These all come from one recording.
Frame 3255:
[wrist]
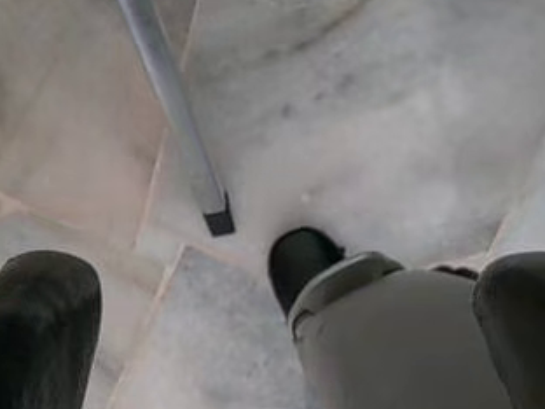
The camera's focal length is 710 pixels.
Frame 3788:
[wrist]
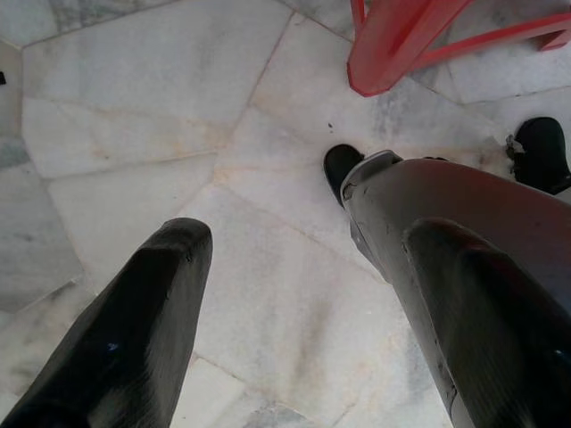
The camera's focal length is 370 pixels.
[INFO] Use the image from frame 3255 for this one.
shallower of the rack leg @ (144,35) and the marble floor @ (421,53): rack leg
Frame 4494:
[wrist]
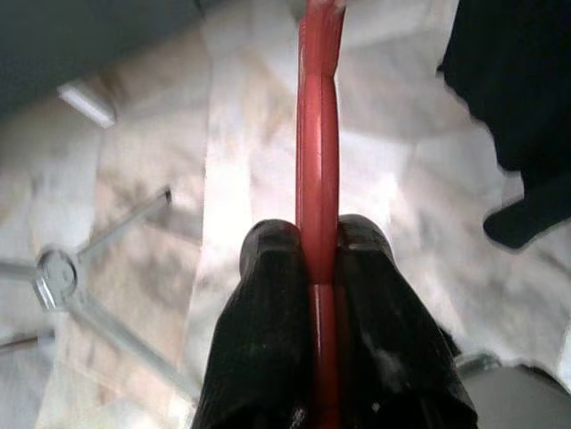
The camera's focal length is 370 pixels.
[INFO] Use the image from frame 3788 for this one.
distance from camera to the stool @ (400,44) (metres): 0.388
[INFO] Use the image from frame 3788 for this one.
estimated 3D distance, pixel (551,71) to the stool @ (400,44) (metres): 0.347
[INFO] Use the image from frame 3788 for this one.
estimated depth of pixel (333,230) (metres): 0.632
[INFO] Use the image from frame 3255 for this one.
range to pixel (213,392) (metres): 0.635
